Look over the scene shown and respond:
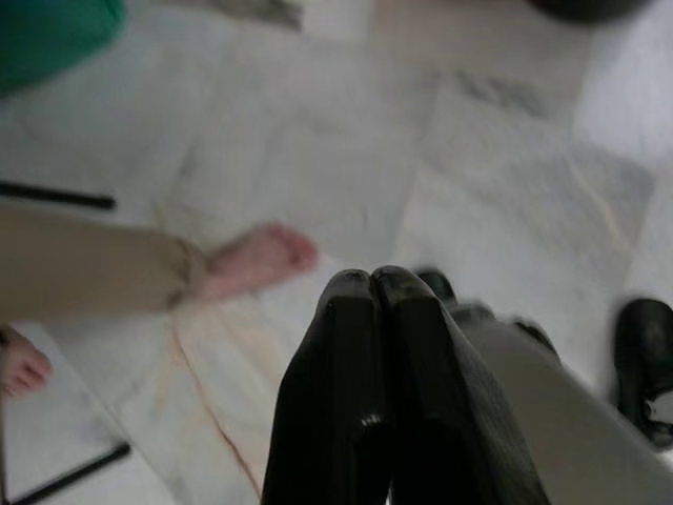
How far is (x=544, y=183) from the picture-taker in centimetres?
60.0

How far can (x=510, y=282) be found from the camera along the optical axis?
601mm

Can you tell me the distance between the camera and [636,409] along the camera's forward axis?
1.817ft

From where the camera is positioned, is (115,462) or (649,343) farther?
(115,462)

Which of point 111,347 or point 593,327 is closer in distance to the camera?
point 593,327

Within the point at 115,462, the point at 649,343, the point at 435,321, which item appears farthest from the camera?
the point at 115,462

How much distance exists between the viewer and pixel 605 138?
1.935 ft

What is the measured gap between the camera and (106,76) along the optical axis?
850mm

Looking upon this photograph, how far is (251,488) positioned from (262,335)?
0.813 feet

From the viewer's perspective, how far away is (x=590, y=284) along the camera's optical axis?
0.58 meters

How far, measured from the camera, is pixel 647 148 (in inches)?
22.87

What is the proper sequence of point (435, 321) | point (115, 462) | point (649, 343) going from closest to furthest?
point (435, 321) → point (649, 343) → point (115, 462)

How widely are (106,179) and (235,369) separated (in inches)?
18.12

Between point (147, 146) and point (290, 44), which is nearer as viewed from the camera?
point (290, 44)

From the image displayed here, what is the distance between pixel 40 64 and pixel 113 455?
0.77 meters

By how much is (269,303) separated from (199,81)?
1.330 ft

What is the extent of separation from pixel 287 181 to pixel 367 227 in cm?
14.5

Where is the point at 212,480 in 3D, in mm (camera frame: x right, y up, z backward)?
(-204, -365, -688)

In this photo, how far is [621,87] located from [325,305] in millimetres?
689

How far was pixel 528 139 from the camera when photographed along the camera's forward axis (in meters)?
0.61

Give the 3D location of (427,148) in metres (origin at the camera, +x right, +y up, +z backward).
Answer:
(0.128, 0.153, -0.629)

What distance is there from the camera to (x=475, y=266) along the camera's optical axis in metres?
0.61

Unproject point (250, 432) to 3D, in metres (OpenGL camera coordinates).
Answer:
(-0.141, -0.284, -0.678)
